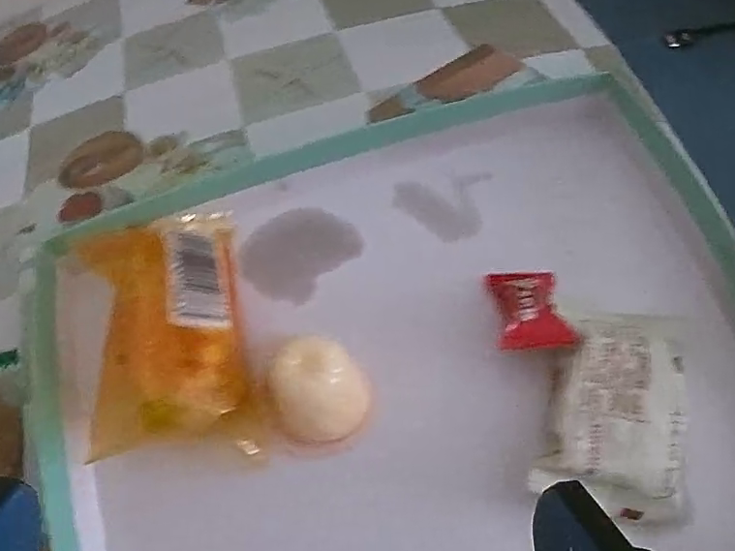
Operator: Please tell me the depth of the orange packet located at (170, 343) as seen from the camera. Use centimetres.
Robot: Close to 20.9 centimetres.
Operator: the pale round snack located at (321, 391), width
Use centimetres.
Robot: About 3.7 centimetres, judging by the image.
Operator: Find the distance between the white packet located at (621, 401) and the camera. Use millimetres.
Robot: Roughly 189 millimetres from the viewpoint.
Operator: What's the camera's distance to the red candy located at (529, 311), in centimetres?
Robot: Around 21.0 centimetres.
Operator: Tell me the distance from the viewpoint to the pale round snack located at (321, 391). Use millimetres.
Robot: I'd estimate 199 millimetres.
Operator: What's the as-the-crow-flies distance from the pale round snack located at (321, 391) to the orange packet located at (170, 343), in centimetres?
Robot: About 5.6 centimetres apart.
